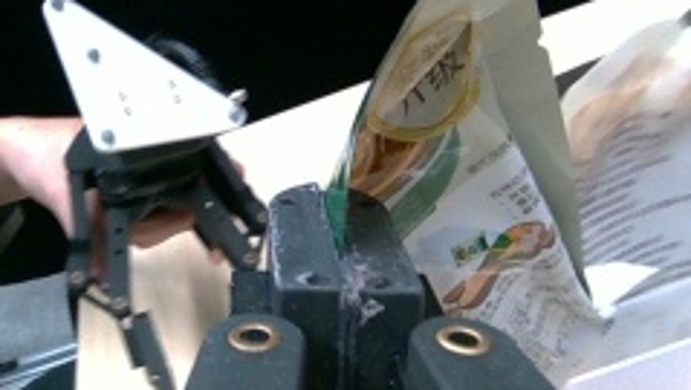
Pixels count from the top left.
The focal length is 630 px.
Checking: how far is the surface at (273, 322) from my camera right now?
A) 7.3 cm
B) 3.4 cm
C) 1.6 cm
A

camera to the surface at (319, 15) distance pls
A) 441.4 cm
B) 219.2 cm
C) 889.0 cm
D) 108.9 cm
D

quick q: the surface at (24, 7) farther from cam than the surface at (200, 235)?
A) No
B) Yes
B

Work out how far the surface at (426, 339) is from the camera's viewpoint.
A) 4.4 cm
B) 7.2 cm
B

